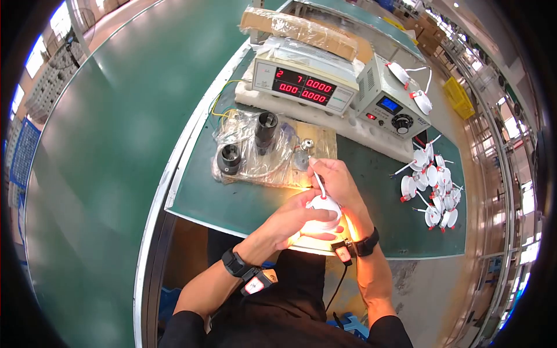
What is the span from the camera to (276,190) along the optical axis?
1.247 ft

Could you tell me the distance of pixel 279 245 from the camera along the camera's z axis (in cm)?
27.4

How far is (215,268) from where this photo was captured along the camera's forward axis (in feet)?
0.88

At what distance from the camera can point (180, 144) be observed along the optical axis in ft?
1.27

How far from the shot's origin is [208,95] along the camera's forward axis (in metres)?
0.44

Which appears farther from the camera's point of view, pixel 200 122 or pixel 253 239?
pixel 200 122

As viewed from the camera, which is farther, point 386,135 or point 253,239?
point 386,135

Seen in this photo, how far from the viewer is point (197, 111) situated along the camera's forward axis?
16.72 inches

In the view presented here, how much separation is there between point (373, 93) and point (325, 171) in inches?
9.48

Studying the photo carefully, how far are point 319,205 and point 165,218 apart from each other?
361 millimetres

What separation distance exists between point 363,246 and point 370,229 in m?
0.04

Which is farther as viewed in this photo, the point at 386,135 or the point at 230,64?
the point at 230,64

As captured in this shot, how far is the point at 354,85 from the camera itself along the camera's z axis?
304mm

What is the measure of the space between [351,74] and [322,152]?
19.4 centimetres

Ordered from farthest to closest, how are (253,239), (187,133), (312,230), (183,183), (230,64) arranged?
(230,64) → (187,133) → (183,183) → (312,230) → (253,239)

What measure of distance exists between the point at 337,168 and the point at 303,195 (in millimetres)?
82

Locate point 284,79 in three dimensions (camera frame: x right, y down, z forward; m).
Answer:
(0.015, -0.184, 0.323)

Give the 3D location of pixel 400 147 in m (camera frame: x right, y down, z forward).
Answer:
(0.371, -0.073, 0.437)

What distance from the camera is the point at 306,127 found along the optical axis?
42.3 centimetres

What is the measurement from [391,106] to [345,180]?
24.6 centimetres

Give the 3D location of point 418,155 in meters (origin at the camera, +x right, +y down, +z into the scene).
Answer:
(0.447, -0.050, 0.429)

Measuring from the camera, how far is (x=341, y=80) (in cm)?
29.9

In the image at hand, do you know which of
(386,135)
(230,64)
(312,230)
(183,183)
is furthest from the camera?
(230,64)
